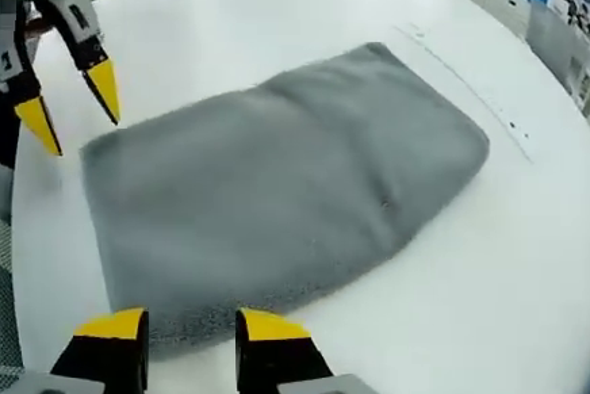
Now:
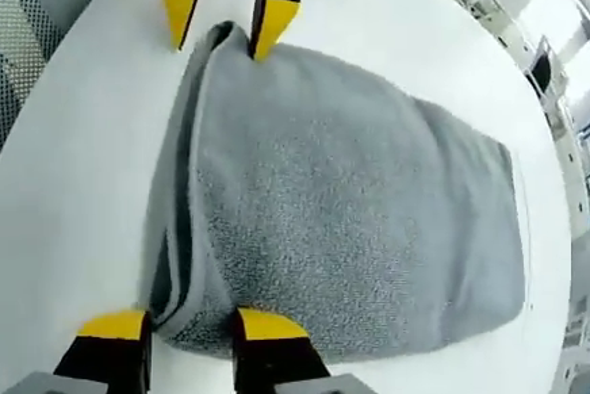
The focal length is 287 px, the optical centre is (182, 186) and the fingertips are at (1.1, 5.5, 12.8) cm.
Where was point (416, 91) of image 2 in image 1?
[262, 76]
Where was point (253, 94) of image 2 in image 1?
[123, 176]
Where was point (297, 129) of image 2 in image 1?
[166, 183]
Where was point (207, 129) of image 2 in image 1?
[107, 226]
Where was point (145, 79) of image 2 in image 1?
[65, 206]
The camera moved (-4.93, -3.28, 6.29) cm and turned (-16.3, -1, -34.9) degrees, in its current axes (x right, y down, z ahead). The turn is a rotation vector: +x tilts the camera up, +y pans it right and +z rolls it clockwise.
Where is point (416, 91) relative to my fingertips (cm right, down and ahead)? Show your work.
In image 1: (262, 76)
Lens distortion: too large to triangulate
Depth by eye ≈ 18.2 cm
Right of the camera ≈ 20.8 cm
Down from the camera ≈ -8.4 cm
From the fingertips = (right, down, depth) - fingertips = (20.8, -8.4, 18.2) - (1.1, 5.5, 12.8) = (19.7, -13.9, 5.4) cm
Is that point where the fingertips would close? no
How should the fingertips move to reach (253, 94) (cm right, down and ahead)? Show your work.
In image 1: (123, 176)
Lens distortion: small
With the camera's turn undone = (123, 176) rotated by (16.3, 1, 34.9) degrees = (167, 63)
Parallax in x = 167 - 253 = -86 px
Pixels from centre = 167 - 182 = -15 px
Depth = (focal length × move right - pixels from centre × move ahead) / parallax = (287 × (-4.93) - (-15) × 6.29) / (-86) = (-1414.91 - (-94.35)) / (-86) = -1320.56 / (-86) = 15.4 cm
Right of the camera ≈ 4.0 cm
Down from the camera ≈ -5.2 cm
From the fingertips = (right, down, depth) - fingertips = (4.0, -5.2, 15.4) - (1.1, 5.5, 12.8) = (2.9, -10.7, 2.6) cm
Is that point where the fingertips would close? no
